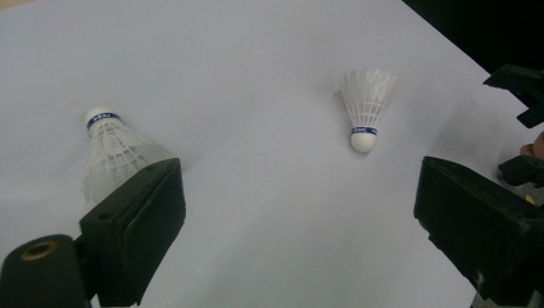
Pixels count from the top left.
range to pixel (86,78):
24.9 cm
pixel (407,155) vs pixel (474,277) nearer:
Pixel (474,277)
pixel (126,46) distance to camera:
27.4 cm
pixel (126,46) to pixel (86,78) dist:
5.1 cm
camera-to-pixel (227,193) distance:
24.2 cm
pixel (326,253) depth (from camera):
24.3 cm
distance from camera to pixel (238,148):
26.2 cm
